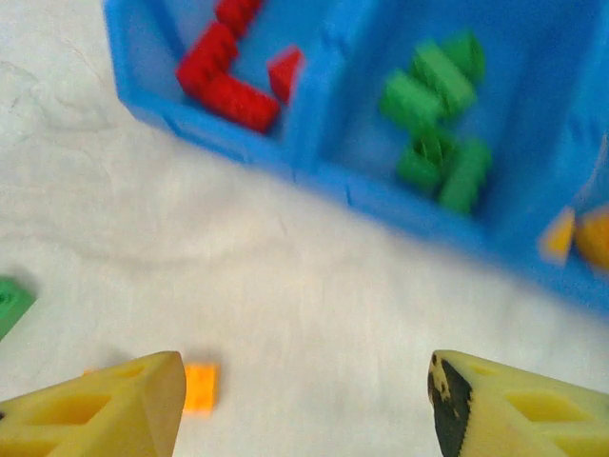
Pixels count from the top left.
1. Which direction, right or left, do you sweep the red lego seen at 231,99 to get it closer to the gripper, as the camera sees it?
right
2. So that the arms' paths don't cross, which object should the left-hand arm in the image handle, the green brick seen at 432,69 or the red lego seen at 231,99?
the red lego
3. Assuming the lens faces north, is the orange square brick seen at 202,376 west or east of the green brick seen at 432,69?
west
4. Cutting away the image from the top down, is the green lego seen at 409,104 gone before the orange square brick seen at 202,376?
yes
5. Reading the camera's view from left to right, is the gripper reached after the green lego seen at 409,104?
no
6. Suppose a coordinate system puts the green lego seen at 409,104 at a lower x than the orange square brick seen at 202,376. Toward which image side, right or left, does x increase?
left
